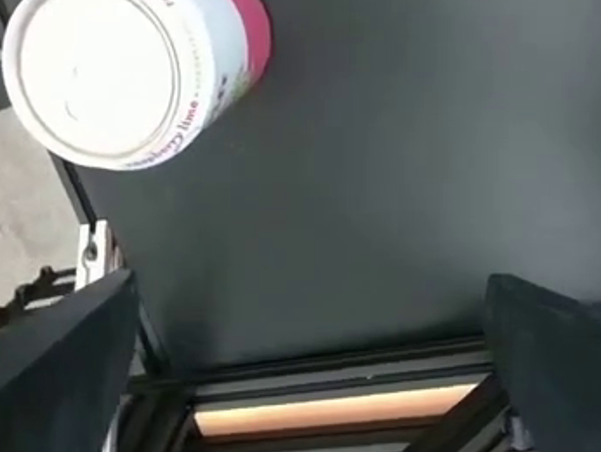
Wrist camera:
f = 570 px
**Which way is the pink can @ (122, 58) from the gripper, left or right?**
left

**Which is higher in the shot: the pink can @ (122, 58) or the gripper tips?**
the pink can @ (122, 58)

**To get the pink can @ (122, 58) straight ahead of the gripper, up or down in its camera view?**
up

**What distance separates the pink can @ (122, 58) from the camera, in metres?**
0.162

